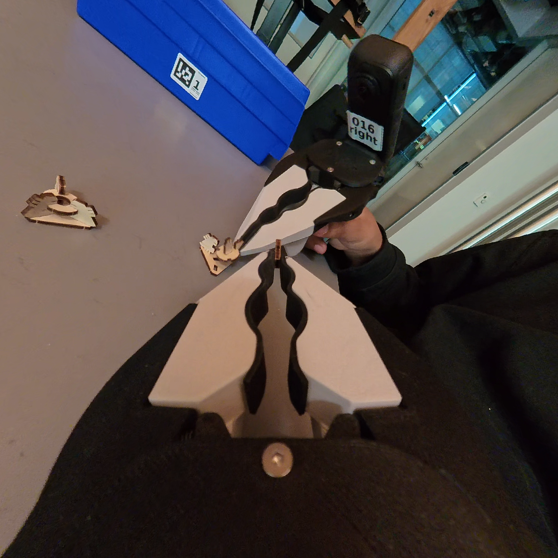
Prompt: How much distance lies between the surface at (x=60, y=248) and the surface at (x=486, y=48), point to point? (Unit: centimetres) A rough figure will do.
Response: The distance is about 606 cm.

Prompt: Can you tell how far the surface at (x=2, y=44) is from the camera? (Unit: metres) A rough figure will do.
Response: Roughly 0.21 m.

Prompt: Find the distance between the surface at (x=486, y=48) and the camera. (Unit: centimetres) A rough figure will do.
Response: Depth: 392 cm.

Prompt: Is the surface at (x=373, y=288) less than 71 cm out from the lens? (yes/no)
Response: Yes

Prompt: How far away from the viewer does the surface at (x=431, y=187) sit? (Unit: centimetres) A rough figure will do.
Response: Depth: 300 cm.

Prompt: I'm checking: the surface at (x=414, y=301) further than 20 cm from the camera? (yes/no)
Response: Yes

